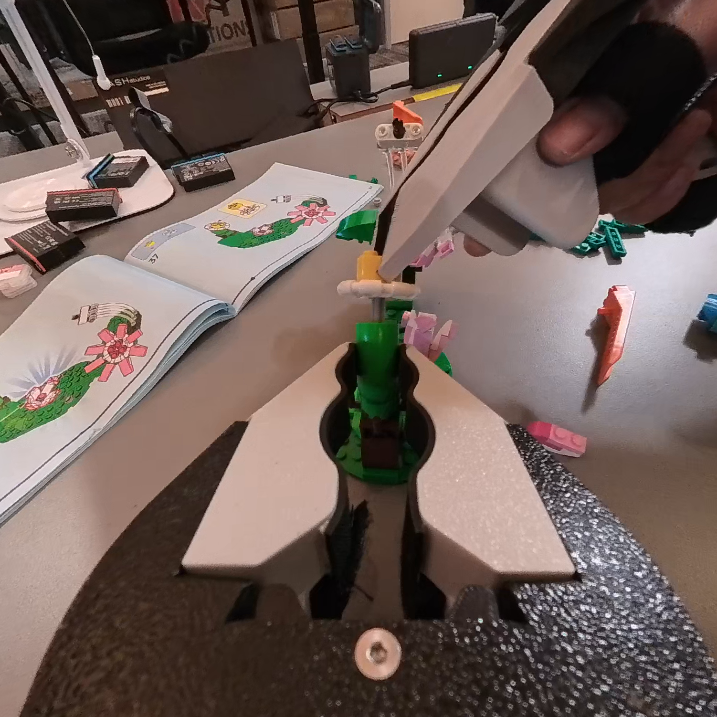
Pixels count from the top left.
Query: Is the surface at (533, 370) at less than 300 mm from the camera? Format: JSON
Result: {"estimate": true}
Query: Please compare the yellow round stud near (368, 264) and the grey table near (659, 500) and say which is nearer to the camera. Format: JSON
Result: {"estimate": "yellow round stud"}
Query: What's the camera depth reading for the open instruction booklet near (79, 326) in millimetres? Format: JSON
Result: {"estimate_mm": 254}
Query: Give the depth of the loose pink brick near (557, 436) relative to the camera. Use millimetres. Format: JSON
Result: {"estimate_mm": 166}
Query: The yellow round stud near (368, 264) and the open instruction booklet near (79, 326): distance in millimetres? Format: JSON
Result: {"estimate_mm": 218}
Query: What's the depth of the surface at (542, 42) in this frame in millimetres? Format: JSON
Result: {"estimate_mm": 102}
